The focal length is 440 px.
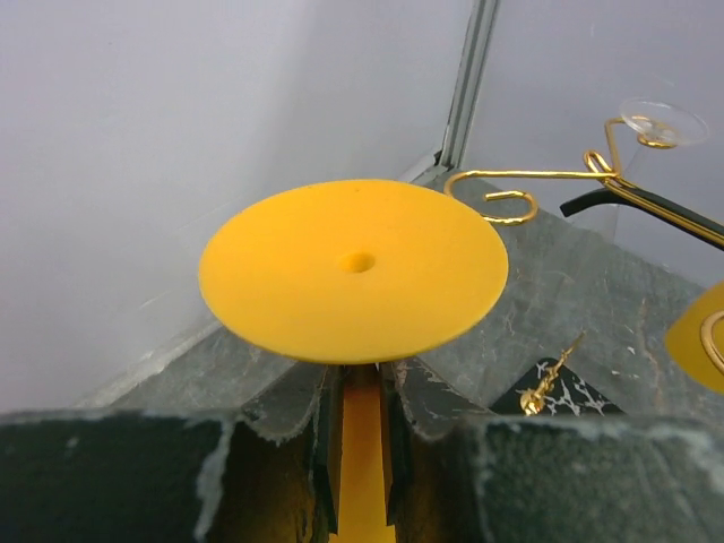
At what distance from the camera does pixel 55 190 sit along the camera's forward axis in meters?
0.31

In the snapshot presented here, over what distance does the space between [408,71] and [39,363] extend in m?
0.54

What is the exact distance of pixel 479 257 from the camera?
0.10 m

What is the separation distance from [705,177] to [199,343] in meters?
0.69

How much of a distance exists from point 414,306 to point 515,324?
494mm

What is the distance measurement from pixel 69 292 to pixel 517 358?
1.498ft

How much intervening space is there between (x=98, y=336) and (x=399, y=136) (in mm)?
476

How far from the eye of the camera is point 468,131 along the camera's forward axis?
2.616 feet

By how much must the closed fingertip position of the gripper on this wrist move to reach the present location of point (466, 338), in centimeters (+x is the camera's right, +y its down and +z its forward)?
(12.0, 6.3, 38.3)

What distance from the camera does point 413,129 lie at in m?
0.69

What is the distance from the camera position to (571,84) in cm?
64.6

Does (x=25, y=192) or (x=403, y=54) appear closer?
(x=25, y=192)

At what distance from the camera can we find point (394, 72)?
56.9 centimetres

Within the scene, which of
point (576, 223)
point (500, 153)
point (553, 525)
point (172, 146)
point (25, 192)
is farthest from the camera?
point (500, 153)

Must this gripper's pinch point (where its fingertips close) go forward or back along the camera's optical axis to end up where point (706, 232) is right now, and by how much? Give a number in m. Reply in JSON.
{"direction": "forward", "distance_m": 0.110}

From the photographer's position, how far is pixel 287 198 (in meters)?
0.13

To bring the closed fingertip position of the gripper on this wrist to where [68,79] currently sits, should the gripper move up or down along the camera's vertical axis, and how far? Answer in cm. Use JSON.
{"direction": "up", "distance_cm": 14.3}

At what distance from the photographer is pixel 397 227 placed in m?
0.12

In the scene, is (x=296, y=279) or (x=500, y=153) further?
(x=500, y=153)

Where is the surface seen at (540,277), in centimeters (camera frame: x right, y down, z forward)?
(23.8, 1.0, 61.4)

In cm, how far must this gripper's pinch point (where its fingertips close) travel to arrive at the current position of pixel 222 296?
6.2

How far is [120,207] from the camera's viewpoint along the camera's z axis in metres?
0.35

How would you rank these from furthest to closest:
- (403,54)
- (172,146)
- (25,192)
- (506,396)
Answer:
(403,54) → (506,396) → (172,146) → (25,192)

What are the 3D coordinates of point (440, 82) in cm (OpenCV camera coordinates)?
(11.2, -29.6, 68.9)

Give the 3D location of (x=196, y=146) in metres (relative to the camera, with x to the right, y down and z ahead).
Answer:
(-0.150, -0.108, 0.382)

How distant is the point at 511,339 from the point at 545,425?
1.742 feet

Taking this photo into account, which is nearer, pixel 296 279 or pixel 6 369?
pixel 296 279
